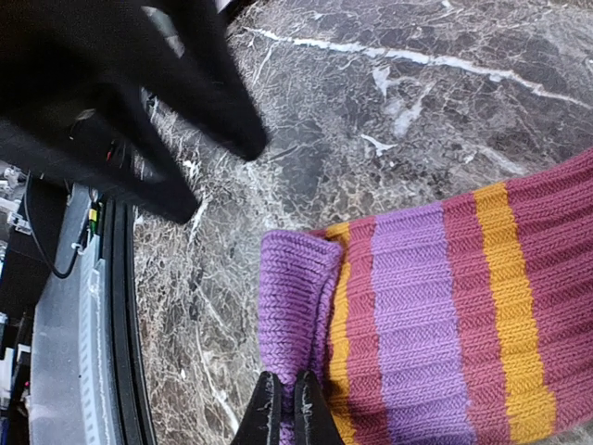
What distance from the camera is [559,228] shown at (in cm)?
6.0

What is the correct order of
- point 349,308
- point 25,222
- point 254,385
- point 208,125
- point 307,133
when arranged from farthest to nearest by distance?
1. point 25,222
2. point 307,133
3. point 254,385
4. point 349,308
5. point 208,125

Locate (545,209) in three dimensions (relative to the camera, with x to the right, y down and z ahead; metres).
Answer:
(0.067, -0.004, 0.064)

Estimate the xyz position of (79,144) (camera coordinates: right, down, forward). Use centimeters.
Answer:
(-5.9, -2.2, 7.4)

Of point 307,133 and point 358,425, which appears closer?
point 358,425

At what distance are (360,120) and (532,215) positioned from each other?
0.079 meters

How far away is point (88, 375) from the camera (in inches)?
8.46

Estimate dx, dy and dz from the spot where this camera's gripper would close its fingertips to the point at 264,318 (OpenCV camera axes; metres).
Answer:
(-0.008, -0.022, 0.002)

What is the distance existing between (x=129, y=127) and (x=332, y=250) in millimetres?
84

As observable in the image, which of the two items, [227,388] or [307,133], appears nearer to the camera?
[227,388]

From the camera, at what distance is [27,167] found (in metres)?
0.073

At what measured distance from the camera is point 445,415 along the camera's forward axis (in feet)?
0.204

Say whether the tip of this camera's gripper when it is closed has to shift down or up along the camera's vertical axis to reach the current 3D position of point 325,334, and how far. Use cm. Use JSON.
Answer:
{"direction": "up", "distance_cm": 1.8}

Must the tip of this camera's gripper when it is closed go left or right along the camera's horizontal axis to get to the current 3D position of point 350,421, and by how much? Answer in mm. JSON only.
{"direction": "right", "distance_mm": 17}

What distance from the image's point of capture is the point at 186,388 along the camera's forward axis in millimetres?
136

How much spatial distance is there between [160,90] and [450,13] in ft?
0.440

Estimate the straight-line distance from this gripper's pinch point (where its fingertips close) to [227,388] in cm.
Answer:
4.2

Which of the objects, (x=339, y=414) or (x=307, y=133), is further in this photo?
(x=307, y=133)

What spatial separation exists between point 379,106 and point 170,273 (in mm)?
146

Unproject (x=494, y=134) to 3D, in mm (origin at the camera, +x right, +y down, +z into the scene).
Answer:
(67, -29, 86)

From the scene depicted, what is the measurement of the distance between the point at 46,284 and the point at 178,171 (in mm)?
577

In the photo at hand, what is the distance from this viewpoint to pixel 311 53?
0.169m

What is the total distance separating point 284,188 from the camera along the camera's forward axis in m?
0.141

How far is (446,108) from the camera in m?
0.101

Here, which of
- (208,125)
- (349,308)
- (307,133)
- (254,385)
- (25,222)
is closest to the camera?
(208,125)

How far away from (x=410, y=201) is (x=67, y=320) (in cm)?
38.7

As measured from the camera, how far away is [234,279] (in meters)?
0.141
